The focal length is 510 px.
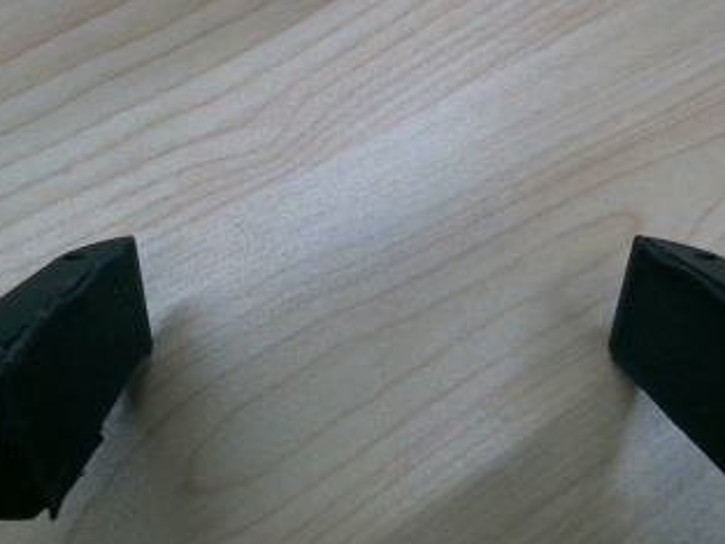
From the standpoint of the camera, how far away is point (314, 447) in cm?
9.3

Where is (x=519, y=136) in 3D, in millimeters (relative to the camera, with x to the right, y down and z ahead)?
(37, -33, 122)

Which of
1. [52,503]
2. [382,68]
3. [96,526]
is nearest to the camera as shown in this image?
[52,503]

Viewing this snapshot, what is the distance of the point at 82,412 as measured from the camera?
69mm

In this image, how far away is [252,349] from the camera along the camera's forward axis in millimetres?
99

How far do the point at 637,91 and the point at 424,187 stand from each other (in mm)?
63

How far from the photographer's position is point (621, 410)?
0.097m

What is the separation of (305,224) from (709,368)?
0.251ft

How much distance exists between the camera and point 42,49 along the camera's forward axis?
127mm

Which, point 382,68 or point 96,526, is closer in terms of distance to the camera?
point 96,526

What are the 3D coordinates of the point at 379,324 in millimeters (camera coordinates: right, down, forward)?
(3, 11, 102)

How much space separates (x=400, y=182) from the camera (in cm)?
11.5

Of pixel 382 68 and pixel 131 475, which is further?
pixel 382 68

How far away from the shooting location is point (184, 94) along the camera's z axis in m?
0.123

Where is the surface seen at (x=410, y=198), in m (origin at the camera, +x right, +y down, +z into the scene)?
(0.011, -0.016, 0.114)

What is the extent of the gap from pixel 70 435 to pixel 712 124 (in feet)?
0.494

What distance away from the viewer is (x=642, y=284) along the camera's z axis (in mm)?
82

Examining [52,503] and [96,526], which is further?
[96,526]

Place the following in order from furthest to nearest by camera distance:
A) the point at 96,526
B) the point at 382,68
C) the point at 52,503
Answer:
the point at 382,68, the point at 96,526, the point at 52,503

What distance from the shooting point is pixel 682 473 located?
9.3 centimetres

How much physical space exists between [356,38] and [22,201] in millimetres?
90

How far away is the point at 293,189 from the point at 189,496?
6.6 centimetres

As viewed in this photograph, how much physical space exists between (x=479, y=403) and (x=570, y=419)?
0.017 m
